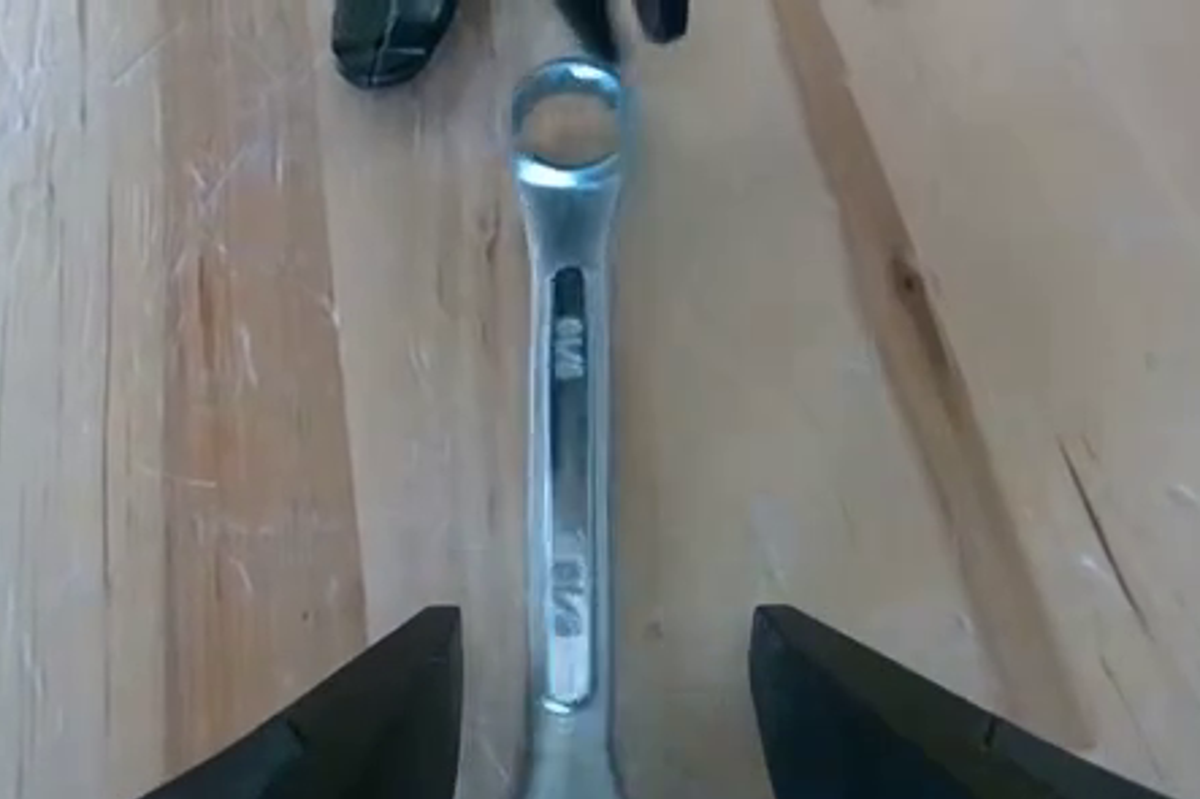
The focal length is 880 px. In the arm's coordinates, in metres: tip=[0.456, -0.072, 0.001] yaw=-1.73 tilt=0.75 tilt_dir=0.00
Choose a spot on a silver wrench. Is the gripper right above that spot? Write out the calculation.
Silver wrench: at (562, 515)
Spot straight below the gripper: (622, 654)
Error right in the image ~ -0.007 m
Error up in the image ~ 0.018 m
Image right, in the arm's axes = (cos(yaw), sin(yaw)) = (cos(-1.73), sin(-1.73)) = (-0.159, -0.987)
Image up, in the arm's axes = (-sin(yaw), cos(yaw)) = (0.987, -0.159)
Move = error right * image right + error up * image up = -0.007 * (-0.159, -0.987) + 0.018 * (0.987, -0.159) = (0.019, 0.004) m
Goal = tip + move = (0.456, -0.072) + (0.019, 0.004) = (0.475, -0.068) m
Length of the move = sqrt(0.019**2 + 0.004**2) = 0.019 m
Lined up (within 0.02 m)? 0.019 < 0.02, so yes
